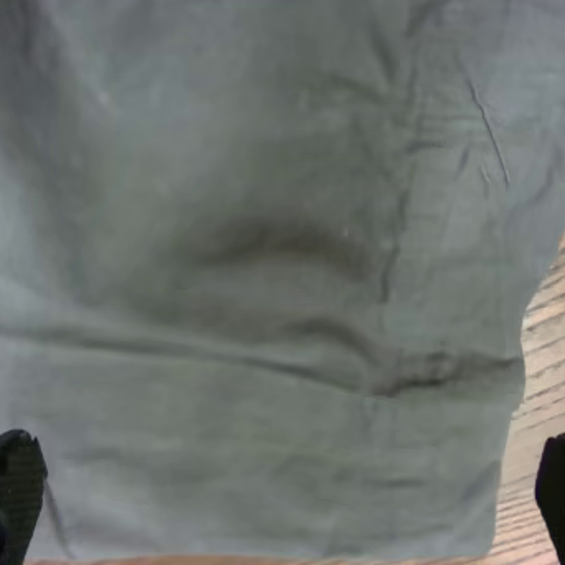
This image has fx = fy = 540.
remaining gripper advance to the cloth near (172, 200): 10.8 centimetres
side shift to align with the cloth: 4.2 centimetres to the left
